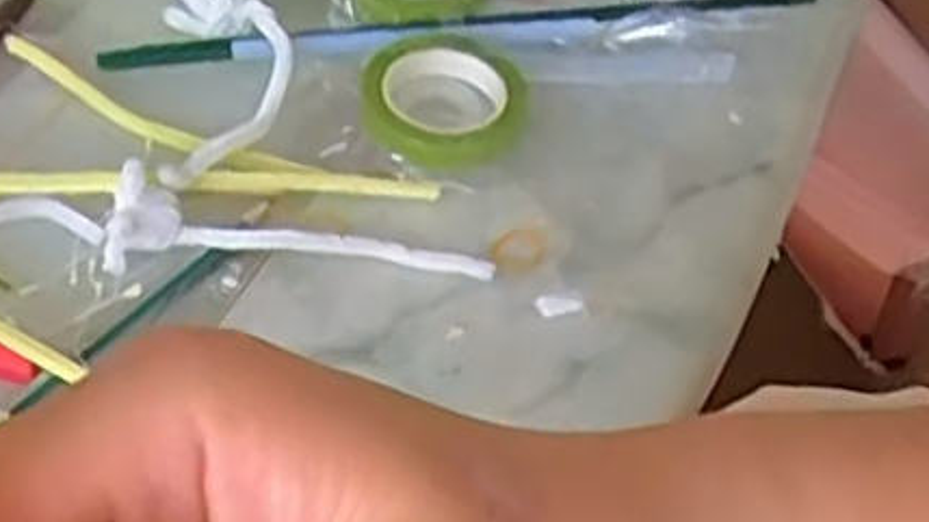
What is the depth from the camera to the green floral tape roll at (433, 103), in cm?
48.0
